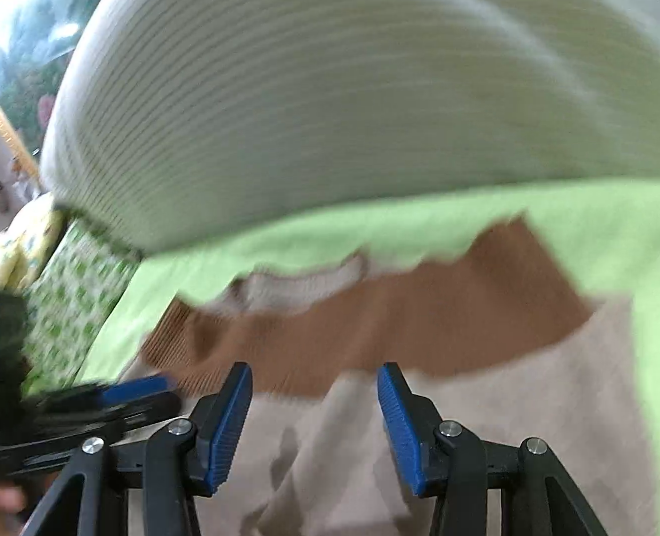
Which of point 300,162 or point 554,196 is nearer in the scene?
point 554,196

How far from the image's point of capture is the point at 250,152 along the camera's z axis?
9.58 inches

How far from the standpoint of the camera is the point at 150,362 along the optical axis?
0.266m

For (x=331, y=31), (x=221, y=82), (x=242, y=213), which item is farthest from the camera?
(x=242, y=213)

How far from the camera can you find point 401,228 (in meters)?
0.216

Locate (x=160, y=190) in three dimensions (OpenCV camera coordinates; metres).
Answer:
(-0.194, -0.094, 0.311)

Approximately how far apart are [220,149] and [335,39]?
141 mm

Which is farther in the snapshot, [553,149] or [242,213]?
[242,213]

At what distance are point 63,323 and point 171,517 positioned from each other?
591 millimetres

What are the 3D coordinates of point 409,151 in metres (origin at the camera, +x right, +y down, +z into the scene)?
(0.056, -0.083, 0.203)

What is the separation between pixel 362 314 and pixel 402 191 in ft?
0.329

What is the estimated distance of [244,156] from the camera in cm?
24.9

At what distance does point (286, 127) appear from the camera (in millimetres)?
217

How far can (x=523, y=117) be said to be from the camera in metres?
0.151

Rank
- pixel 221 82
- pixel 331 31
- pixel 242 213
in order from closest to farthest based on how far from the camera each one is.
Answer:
1. pixel 331 31
2. pixel 221 82
3. pixel 242 213

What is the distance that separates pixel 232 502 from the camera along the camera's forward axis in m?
0.145

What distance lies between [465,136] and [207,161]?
221mm

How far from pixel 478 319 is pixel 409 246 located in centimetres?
7.2

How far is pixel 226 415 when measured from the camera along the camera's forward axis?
8.1 centimetres

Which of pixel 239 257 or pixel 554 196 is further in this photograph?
pixel 239 257

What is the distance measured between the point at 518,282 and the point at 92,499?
0.680 feet

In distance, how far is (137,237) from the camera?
420mm

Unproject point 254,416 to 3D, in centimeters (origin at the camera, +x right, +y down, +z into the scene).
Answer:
(-5.0, 10.0, 18.6)
